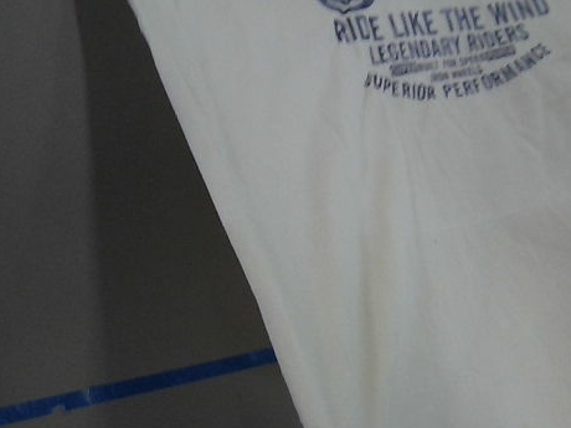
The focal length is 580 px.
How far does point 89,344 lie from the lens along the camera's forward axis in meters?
0.334

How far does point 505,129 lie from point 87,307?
27.7 centimetres

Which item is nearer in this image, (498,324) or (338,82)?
(498,324)

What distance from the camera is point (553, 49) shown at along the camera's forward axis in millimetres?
393

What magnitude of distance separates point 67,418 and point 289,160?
193mm

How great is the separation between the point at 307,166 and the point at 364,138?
0.139ft

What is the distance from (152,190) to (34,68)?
9.3cm

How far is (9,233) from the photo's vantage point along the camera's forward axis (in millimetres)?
328

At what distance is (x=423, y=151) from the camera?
0.332 m

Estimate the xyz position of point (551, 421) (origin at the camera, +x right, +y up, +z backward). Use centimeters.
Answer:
(13.5, -10.5, -28.1)

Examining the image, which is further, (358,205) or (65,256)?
(65,256)

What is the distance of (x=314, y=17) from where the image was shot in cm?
33.7

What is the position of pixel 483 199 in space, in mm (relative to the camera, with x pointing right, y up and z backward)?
(114, 9, -329)

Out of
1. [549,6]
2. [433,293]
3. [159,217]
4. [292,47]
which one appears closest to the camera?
[433,293]

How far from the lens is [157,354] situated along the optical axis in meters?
0.342

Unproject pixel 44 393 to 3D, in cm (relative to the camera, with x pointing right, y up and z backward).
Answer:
(-13.5, -10.1, -32.5)

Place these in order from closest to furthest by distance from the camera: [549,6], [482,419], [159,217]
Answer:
[482,419]
[159,217]
[549,6]

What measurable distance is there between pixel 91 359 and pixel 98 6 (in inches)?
7.97

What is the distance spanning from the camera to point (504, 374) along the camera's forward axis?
289 mm

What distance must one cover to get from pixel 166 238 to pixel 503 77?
241mm

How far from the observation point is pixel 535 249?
1.072 feet

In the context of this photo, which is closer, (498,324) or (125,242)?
(498,324)

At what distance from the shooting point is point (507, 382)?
0.940 feet
